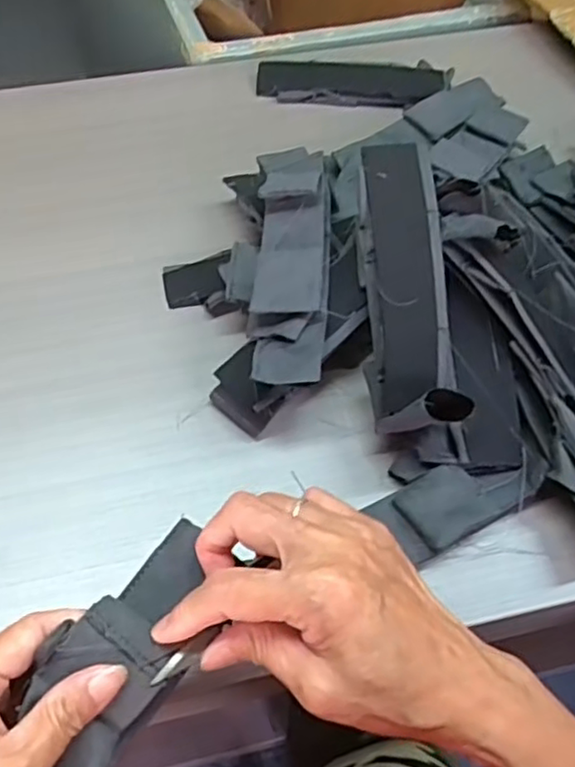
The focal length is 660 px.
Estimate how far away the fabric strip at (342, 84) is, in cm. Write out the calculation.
Opposite edges: (255, 81), (448, 86)
Physical size: about 19.3 cm
Size in pixels = sqrt((448 - 255)^2 + (86 - 81)^2) = 193 px
Depth = focal length * physical size / size in pixels = 660 * 19.3 / 193 = 66.0 cm
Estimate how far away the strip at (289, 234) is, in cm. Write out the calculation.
Opposite edges: (294, 161), (287, 313)
Physical size: about 10.9 cm
Size in pixels = sqrt((294 - 287)^2 + (313 - 161)^2) = 152 px
Depth = focal length * physical size / size in pixels = 660 * 10.9 / 152 = 47.3 cm
